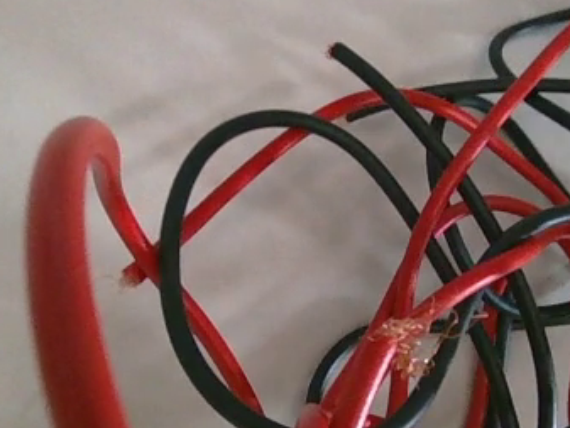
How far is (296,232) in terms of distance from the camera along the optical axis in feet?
0.475

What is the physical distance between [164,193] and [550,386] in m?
0.088

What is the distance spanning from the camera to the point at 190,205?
0.140 metres

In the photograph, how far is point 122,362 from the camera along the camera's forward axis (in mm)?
131

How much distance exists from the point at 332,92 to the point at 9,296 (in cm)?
8.1

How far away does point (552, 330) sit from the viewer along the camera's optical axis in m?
0.152

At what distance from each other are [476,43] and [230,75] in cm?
6.3

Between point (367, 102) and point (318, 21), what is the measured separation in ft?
0.077

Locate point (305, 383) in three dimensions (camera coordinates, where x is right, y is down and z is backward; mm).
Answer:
(4, 36, -138)

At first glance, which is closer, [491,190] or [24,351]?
[24,351]

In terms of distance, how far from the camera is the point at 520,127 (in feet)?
0.531

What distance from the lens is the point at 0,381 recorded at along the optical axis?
0.410ft

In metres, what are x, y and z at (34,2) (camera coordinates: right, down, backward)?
(-0.052, -0.044, -0.142)

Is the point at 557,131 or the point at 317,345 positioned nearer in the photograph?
the point at 317,345

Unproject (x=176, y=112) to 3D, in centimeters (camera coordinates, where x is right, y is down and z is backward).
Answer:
(-2.3, -2.1, -14.4)

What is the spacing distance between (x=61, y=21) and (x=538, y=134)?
0.374ft

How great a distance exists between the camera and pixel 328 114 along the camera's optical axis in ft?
0.487

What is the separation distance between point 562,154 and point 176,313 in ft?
0.355

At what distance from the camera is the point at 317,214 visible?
147 millimetres

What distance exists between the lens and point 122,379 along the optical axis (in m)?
0.130

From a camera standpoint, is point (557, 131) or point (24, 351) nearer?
point (24, 351)
